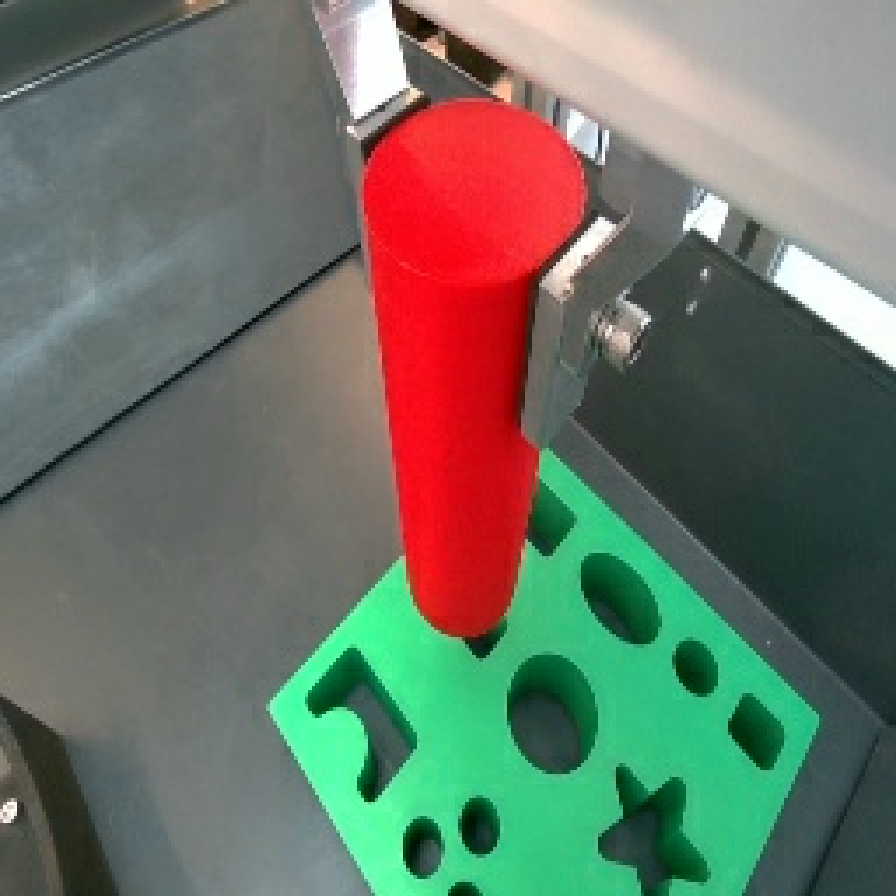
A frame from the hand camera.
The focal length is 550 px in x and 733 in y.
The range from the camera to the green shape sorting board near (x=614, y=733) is 30.8 cm.
